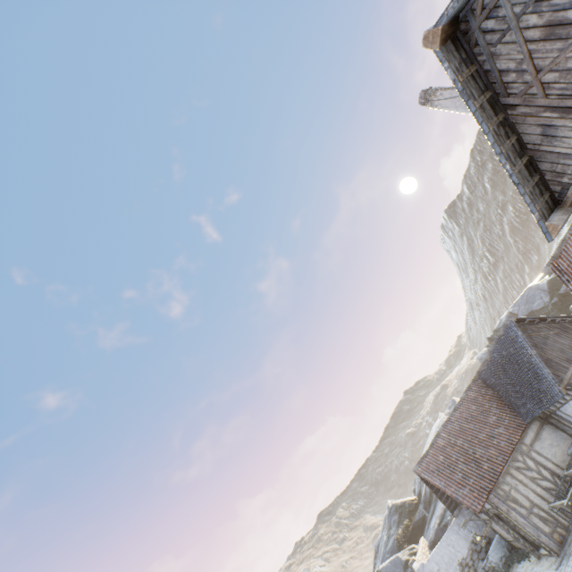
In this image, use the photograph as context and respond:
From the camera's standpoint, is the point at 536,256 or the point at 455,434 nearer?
the point at 455,434

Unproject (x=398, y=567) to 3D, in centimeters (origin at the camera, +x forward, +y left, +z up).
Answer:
(2486, -975, -2443)

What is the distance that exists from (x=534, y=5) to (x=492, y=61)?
2.66 ft

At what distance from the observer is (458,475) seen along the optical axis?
15.6 meters

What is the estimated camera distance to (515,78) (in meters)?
5.18

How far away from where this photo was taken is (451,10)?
4691 millimetres

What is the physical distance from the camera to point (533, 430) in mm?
15164

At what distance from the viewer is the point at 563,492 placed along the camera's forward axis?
13422 millimetres

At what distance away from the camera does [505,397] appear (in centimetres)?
1695

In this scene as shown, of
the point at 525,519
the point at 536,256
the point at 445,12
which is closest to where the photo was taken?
the point at 445,12

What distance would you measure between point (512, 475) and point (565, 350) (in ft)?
21.9

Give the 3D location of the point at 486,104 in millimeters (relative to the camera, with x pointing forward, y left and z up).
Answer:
(5480, -3845, 3485)

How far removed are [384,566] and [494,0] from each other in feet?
122

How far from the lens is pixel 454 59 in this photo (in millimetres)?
5262

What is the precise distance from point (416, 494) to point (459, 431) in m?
22.9

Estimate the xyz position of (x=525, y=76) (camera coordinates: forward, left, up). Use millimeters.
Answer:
(5070, -4254, 3716)

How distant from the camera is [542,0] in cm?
440

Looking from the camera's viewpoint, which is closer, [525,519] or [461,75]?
[461,75]

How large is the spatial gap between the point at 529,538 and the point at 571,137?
748 inches

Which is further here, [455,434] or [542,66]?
[455,434]

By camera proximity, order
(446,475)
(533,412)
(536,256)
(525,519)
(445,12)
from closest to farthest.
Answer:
(445,12) → (525,519) → (533,412) → (446,475) → (536,256)

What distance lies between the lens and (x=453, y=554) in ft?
57.4

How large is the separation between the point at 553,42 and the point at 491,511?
20.0 m
